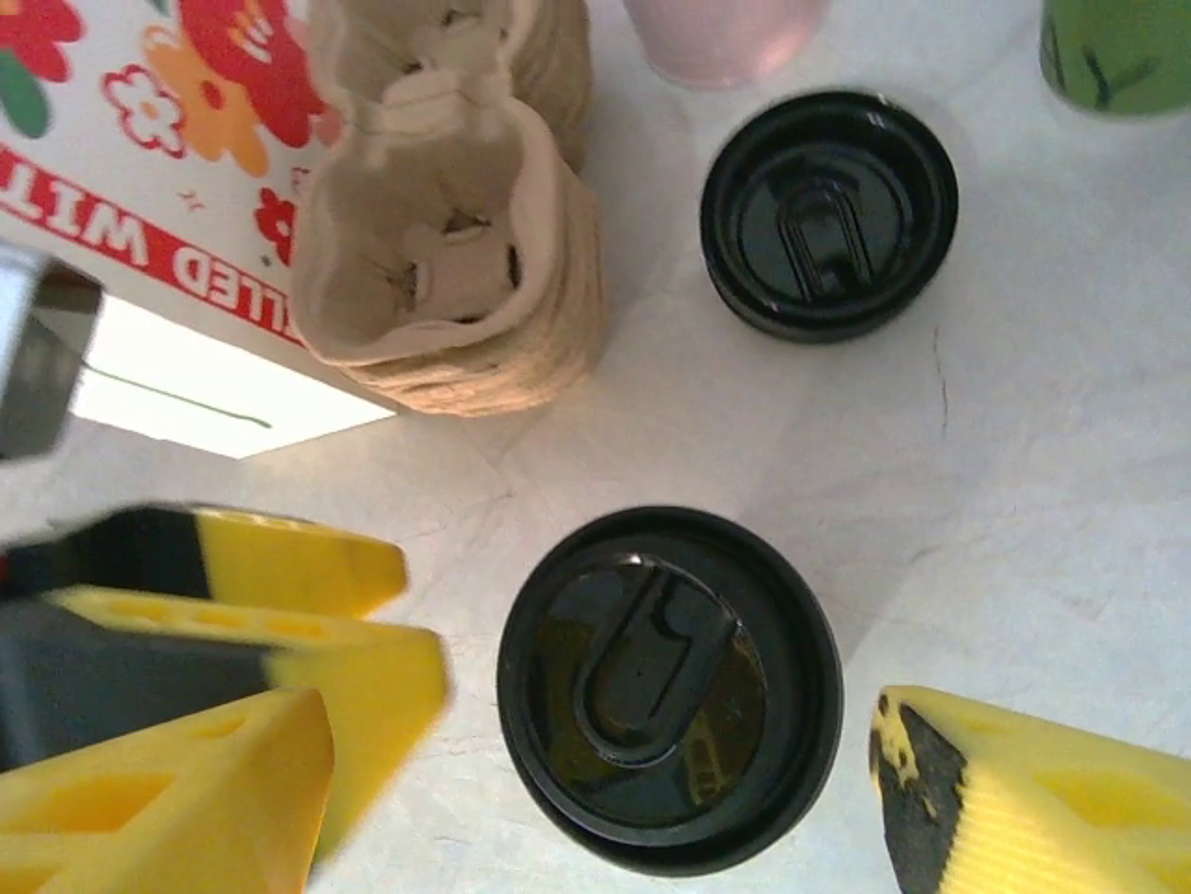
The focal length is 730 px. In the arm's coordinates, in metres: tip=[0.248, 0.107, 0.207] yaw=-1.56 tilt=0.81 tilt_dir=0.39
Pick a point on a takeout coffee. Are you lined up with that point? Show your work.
Takeout coffee: at (667, 686)
Where the gripper would land if lowered vertically: (729, 696)
Offset right in the image ≈ -0.014 m
Offset up in the image ≈ 0.002 m
Image right, in the arm's axes = (cos(yaw), sin(yaw)) = (cos(-1.56), sin(-1.56)) = (0.011, -1.000)
Image up, in the arm's axes = (-sin(yaw), cos(yaw)) = (1.000, 0.011)
Move = offset right · image right + offset up · image up = -0.014 · (0.011, -1.000) + 0.002 · (1.000, 0.011) = (0.002, 0.014) m
Goal = tip + move = (0.248, 0.107) + (0.002, 0.014) = (0.250, 0.121) m
Distance to move = √(0.002² + 0.014²) = 0.014 m
Lined up (within 0.02 m)? 0.014 < 0.02, so yes
